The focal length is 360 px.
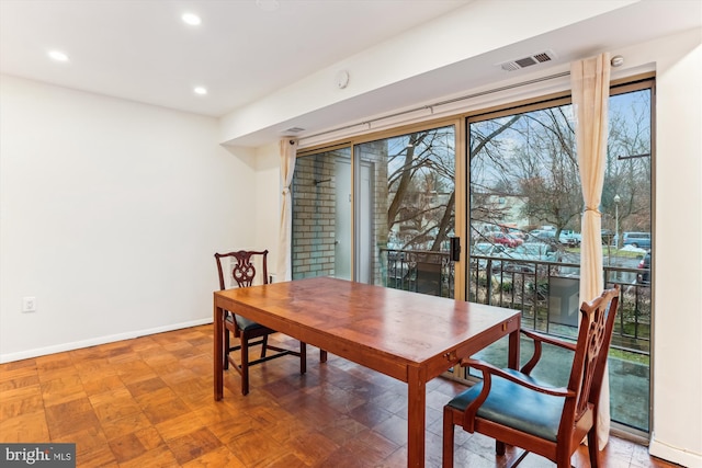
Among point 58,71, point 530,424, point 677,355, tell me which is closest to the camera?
point 530,424

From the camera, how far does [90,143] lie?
361cm

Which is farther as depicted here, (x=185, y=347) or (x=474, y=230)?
(x=185, y=347)

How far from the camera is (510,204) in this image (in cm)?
262

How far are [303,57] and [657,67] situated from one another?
7.31 feet

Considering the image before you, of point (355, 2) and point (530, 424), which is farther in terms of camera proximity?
point (355, 2)

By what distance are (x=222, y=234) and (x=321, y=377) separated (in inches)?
97.6

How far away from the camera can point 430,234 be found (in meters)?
3.08

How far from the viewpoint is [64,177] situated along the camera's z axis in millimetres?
3469

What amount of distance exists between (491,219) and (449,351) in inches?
60.4

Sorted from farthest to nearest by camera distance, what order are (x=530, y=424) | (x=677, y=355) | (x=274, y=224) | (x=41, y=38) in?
1. (x=274, y=224)
2. (x=41, y=38)
3. (x=677, y=355)
4. (x=530, y=424)

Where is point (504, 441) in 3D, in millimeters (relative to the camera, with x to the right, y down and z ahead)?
(608, 824, 1433)

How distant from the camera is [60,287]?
3480 millimetres

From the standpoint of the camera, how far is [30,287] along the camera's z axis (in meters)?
3.33

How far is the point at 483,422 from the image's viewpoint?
4.89 ft

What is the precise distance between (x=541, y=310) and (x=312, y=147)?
290 centimetres

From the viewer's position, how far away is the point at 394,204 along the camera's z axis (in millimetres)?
3391

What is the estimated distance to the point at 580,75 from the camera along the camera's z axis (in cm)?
207

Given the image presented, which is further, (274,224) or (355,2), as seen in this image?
(274,224)

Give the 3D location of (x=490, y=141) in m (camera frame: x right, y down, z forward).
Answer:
(1.05, -0.69, 2.70)

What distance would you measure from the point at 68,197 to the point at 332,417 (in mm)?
3254

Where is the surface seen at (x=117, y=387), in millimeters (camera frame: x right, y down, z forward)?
(-1774, 1169, 2742)

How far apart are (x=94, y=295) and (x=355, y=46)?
348 centimetres
